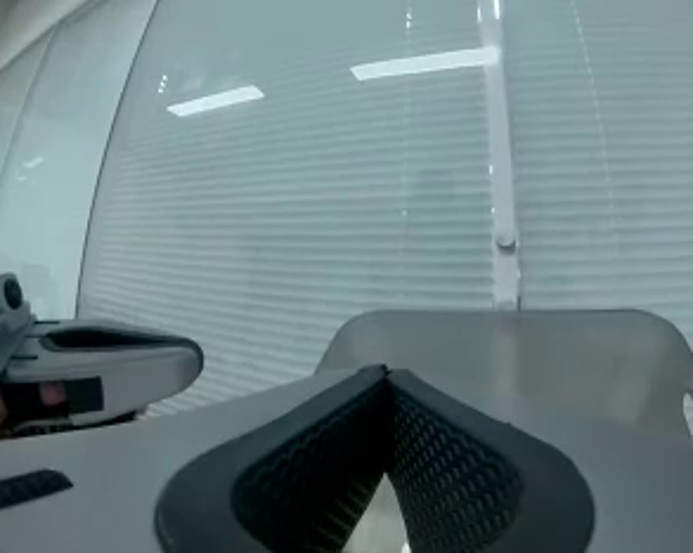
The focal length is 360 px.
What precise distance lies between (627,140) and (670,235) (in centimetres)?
16.4

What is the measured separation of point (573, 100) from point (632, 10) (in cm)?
24.3

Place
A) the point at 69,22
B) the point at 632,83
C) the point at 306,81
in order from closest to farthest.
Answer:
the point at 632,83, the point at 306,81, the point at 69,22

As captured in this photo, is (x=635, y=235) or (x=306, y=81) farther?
(x=306, y=81)

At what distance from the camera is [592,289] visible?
0.460 m

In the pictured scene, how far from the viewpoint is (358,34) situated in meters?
0.650

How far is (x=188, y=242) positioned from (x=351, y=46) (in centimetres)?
56.5

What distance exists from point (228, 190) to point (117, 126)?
557 millimetres

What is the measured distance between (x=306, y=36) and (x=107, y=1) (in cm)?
128.3

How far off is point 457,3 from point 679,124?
0.484 m

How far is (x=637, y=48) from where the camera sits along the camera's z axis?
414 mm

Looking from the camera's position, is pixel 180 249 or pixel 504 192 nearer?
pixel 504 192

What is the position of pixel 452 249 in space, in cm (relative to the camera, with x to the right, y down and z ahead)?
(17.0, -4.0, 55.9)

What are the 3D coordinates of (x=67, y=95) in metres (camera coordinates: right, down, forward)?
(-1.164, -0.658, 1.153)

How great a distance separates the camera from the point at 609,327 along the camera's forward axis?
0.327 meters

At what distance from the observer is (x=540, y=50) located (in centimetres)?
49.1

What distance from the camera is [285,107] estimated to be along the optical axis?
70.7 centimetres

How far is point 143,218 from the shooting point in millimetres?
852

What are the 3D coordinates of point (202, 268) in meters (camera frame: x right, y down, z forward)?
(-0.310, -0.010, 0.762)

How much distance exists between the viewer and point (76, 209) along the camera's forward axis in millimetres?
988

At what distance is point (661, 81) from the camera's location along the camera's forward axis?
401 mm

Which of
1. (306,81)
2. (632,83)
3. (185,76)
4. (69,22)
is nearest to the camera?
(632,83)

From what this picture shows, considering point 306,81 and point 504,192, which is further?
point 306,81
